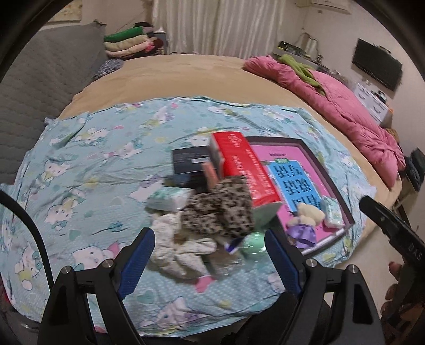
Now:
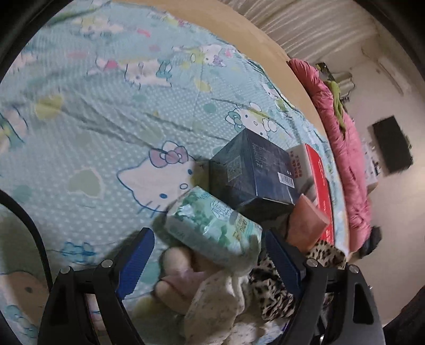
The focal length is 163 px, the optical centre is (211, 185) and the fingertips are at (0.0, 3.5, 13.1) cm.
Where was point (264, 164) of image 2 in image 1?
[180, 160]
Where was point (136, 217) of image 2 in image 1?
[137, 207]
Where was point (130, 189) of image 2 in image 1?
[134, 198]
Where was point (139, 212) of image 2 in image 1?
[139, 205]
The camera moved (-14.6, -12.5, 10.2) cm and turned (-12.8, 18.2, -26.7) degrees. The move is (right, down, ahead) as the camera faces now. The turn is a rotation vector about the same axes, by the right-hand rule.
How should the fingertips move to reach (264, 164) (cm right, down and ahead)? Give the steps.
Match in image 1: (180, 160)
Lens distortion: small
Without the rotation = (180, 160) rotated by (12.8, -18.2, 26.7) degrees = (146, 89)
Parallax in x = 146 - 264 = -118 px
Pixels from centre = 146 - 211 = -65 px
Depth = (focal length · move right - pixels from centre · move ahead) / parallax = (163 · (-14.6) - (-65) · 10.2) / (-118) = (-2379.8 - (-663)) / (-118) = -1716.8 / (-118) = 14.5 cm
Right of the camera ≈ 5.0 cm
Down from the camera ≈ -2.0 cm
From the fingertips = (right, down, depth) - fingertips = (5.0, -2.0, 14.5) - (0.0, 3.5, 13.1) = (5.0, -5.5, 1.4) cm
Between the fingers? no
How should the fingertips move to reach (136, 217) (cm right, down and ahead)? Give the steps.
Match in image 1: (137, 207)
Lens distortion: small
Without the rotation = (137, 207) rotated by (12.8, -18.2, 26.7) degrees = (67, 113)
Parallax in y = 113 - 217 = -104 px
Pixels from centre = 113 - 185 = -72 px
Depth = (focal length · move down - pixels from centre · move ahead) / parallax = (163 · (-12.5) - (-72) · 10.2) / (-104) = (-2037.5 - (-734.4)) / (-104) = -1303.1 / (-104) = 12.5 cm
Right of the camera ≈ -6.2 cm
Down from the camera ≈ 2.7 cm
From the fingertips = (right, down, depth) - fingertips = (-6.2, 2.7, 12.5) - (0.0, 3.5, 13.1) = (-6.2, -0.8, -0.6) cm
Between the fingers? no
